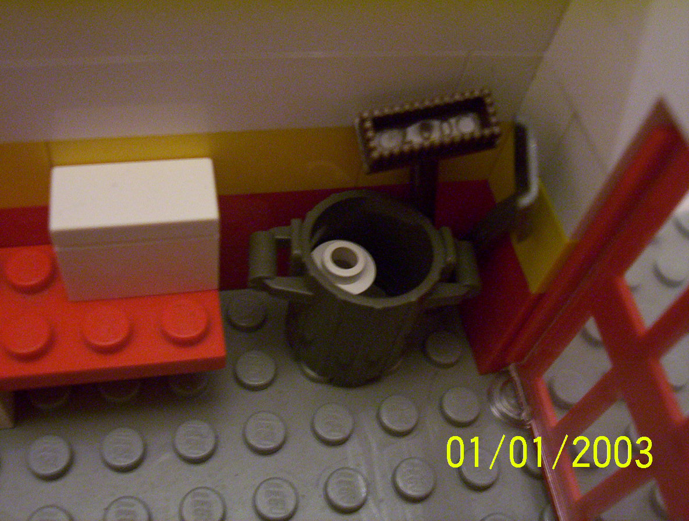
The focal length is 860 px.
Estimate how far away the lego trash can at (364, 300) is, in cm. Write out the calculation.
Edges: (296, 356), (470, 243)
Physical size ≈ 2.4 cm
Size in pixels = √((470 - 296)² + (356 - 243)²) = 207 px
Depth = focal length · physical size / size in pixels = 860 · 2.4 / 207 = 10.0 cm
